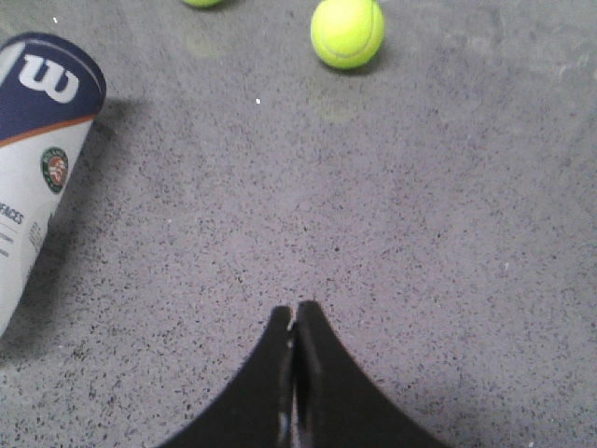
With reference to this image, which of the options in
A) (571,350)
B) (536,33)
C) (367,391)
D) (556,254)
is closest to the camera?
(367,391)

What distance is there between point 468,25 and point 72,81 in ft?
1.317

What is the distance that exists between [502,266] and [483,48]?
266 millimetres

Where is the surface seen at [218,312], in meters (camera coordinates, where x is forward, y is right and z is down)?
(0.283, -0.047, 0.061)

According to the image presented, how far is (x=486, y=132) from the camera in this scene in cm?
39.5

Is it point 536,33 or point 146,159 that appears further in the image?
point 536,33

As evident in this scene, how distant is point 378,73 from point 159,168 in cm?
22.6

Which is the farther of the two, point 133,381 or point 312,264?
point 312,264

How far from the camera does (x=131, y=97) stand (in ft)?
1.321

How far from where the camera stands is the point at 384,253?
0.315 m

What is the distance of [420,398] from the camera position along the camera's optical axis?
25.7 cm

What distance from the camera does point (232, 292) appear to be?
0.956 feet

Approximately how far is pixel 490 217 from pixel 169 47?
0.333 m

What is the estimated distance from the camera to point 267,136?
380 millimetres

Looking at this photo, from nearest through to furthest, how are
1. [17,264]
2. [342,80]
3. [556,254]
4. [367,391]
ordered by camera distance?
1. [367,391]
2. [17,264]
3. [556,254]
4. [342,80]

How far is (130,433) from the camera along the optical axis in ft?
0.788

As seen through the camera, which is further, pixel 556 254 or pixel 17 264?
pixel 556 254

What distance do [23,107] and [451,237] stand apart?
29.3 cm

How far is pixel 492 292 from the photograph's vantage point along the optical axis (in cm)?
30.0

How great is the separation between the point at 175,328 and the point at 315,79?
0.263 m

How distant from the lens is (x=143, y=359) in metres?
0.263

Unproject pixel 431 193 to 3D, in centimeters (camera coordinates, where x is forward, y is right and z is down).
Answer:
(35.0, 10.3, -1.5)

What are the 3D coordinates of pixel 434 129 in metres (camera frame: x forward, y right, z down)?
(0.395, 0.119, -0.072)
